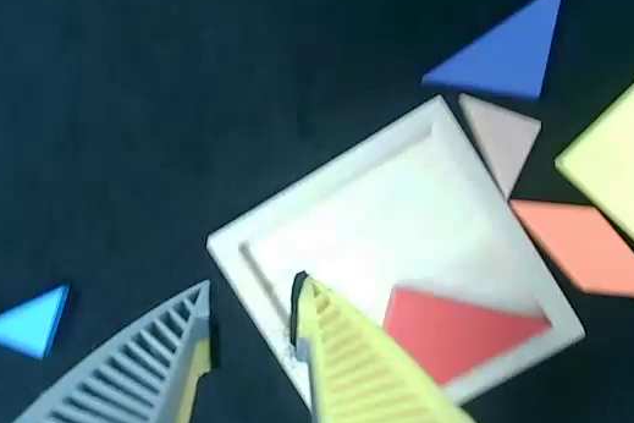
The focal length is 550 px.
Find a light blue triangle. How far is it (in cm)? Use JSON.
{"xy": [27, 320], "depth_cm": 26.4}
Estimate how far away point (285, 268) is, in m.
0.25
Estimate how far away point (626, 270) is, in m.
0.24
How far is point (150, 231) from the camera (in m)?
0.26
